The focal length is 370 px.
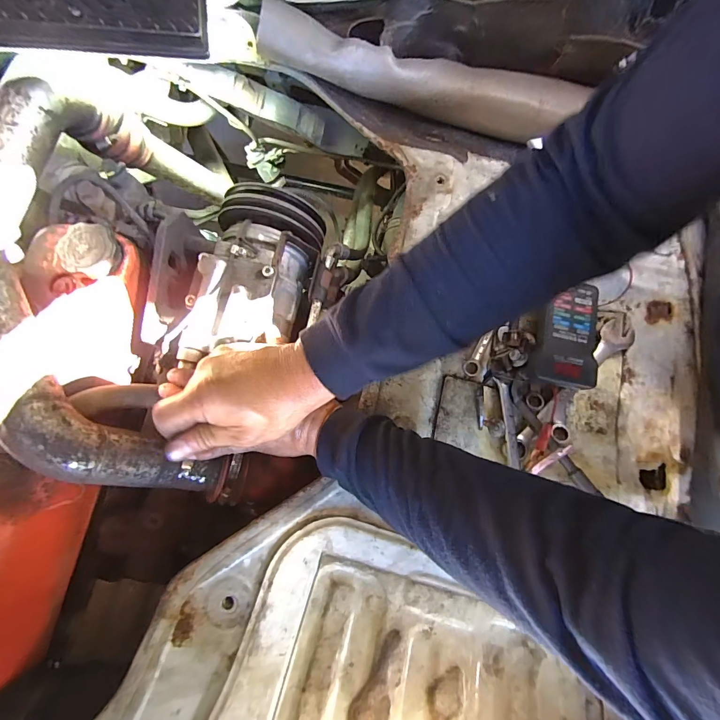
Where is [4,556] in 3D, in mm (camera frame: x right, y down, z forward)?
(-306, 169, 316)

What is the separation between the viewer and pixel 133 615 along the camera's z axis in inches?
16.62

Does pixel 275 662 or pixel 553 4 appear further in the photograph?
pixel 553 4

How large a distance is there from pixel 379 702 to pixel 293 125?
64.4cm

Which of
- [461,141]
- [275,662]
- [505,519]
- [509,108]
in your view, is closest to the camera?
[505,519]

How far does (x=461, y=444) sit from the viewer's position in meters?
0.408

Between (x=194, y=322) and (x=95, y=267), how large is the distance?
107mm

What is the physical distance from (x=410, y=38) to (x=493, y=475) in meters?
0.514

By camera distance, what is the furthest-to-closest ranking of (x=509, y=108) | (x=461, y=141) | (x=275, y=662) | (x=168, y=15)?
(x=461, y=141) > (x=509, y=108) > (x=168, y=15) > (x=275, y=662)

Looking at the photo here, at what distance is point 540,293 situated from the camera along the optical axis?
10.95 inches

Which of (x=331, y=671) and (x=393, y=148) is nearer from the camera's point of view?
(x=331, y=671)

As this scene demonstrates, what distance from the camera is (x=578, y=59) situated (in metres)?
0.411

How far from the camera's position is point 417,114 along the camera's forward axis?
1.552ft

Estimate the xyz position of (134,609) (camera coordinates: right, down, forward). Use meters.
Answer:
(-0.259, 0.287, 0.423)

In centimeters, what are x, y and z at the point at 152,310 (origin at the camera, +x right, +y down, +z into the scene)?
(-22.6, -5.3, 40.1)

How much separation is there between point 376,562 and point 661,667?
0.236m

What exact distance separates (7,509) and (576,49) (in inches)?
28.32

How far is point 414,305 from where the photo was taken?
27.1 centimetres

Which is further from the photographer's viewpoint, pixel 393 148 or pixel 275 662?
pixel 393 148

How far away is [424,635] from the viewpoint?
34.4 cm

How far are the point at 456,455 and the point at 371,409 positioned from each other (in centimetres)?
12.0

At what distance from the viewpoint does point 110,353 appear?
0.406m

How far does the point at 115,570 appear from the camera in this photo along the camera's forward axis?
16.71 inches
